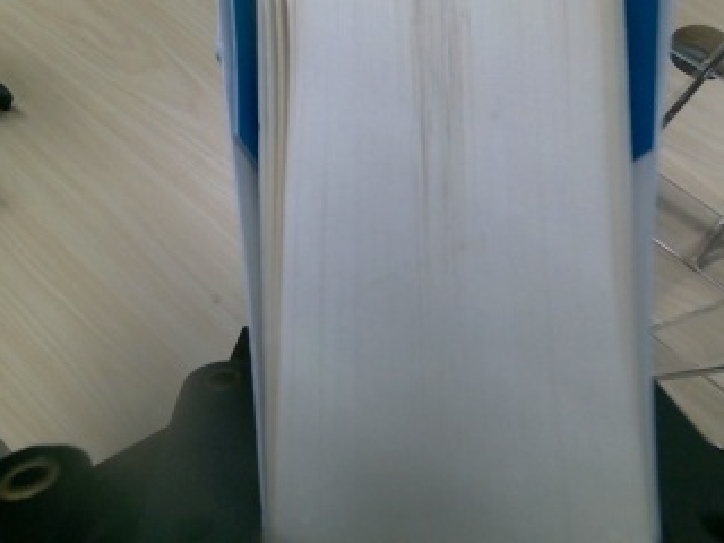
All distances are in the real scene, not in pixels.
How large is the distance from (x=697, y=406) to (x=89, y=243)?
40.1 centimetres

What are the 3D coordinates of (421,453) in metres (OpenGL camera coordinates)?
(0.007, -0.023, -0.061)

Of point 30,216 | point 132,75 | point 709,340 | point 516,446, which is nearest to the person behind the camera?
point 516,446

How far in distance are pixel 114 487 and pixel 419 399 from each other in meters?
0.041

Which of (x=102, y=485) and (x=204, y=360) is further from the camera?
(x=204, y=360)

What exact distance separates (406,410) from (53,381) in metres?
0.322

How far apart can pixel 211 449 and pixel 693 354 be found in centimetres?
31.9

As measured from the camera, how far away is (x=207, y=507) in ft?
0.187

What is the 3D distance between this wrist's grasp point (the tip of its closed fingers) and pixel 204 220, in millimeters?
253

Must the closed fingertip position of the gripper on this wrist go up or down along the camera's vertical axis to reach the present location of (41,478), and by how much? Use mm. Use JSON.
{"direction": "down", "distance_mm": 21}

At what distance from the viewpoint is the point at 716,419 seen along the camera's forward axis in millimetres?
292

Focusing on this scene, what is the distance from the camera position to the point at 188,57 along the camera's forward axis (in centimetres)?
37.5

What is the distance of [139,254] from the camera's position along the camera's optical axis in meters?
0.329

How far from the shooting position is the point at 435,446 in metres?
0.062

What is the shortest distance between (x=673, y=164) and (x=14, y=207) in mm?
459

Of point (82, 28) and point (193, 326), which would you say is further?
point (82, 28)

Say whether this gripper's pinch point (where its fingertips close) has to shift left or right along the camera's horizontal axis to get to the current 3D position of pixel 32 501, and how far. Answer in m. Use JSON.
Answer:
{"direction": "left", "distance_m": 0.045}

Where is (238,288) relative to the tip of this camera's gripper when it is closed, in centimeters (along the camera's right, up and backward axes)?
(-8.6, -0.5, -20.7)

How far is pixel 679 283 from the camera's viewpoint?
0.311 metres

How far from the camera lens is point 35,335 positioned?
1.034ft

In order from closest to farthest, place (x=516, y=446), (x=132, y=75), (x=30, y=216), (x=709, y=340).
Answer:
(x=516, y=446) → (x=709, y=340) → (x=30, y=216) → (x=132, y=75)

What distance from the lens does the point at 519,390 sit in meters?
0.062

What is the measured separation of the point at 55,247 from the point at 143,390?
123 millimetres

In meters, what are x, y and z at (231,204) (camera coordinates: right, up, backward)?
(-0.090, 0.046, -0.337)

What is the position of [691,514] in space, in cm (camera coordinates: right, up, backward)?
(3.8, -2.8, -5.8)

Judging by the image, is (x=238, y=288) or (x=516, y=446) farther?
(x=238, y=288)

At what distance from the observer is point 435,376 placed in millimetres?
63
